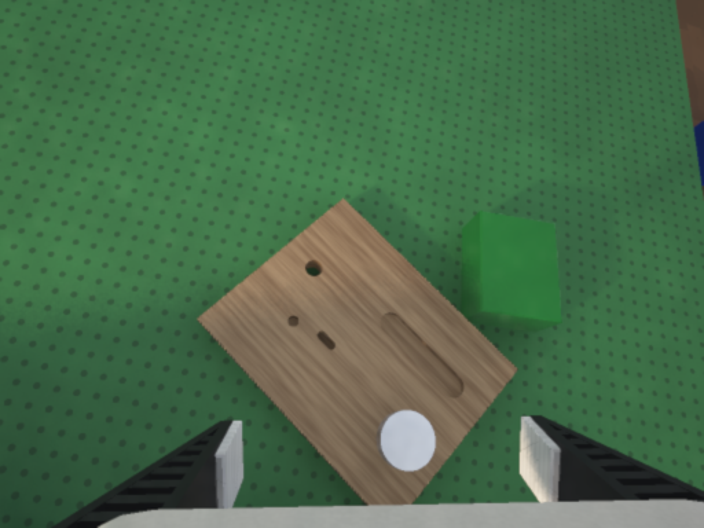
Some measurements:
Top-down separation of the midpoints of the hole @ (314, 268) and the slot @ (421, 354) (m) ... 0.07
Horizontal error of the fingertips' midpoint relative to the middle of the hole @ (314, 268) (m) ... 0.08
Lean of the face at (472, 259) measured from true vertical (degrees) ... 0
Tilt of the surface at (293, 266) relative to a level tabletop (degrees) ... 0
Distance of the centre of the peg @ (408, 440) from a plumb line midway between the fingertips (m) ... 0.03
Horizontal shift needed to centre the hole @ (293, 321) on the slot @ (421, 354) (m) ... 0.06
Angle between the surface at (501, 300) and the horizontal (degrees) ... 0
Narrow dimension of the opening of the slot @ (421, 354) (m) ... 0.01
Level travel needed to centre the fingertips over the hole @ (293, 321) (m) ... 0.06
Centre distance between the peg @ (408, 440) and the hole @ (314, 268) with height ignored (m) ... 0.09
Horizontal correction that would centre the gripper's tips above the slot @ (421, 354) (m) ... 0.06
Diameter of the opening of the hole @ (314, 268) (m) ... 0.01
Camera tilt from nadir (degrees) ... 22
